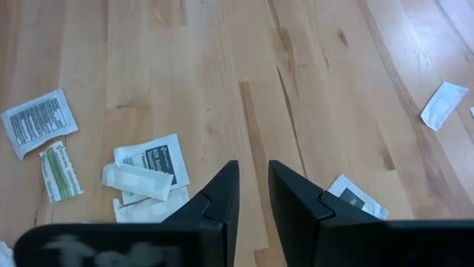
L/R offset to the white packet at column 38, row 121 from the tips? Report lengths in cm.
19.0 centimetres left
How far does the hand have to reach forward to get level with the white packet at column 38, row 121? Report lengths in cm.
11.0 centimetres
